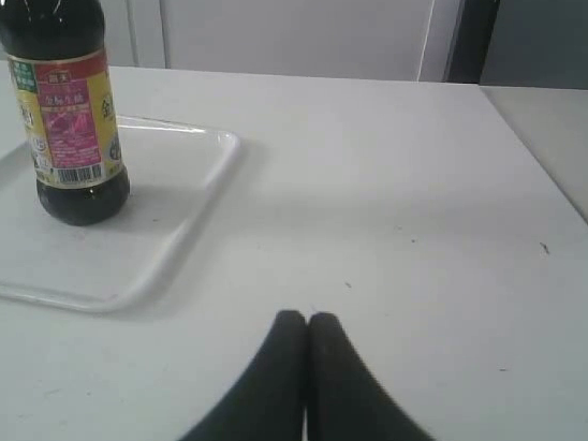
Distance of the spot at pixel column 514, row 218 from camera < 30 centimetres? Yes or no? no
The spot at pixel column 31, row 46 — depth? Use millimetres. The spot at pixel column 31, row 46 sits about 331 millimetres away.
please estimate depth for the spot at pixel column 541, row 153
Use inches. Looks like 22.1 inches.
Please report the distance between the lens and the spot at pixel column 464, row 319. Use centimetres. Around 35.2 centimetres.
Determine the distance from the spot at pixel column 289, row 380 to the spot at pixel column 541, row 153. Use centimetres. Close to 55.2 centimetres.
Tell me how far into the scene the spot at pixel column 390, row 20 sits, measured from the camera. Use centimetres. Approximately 101.8 centimetres.
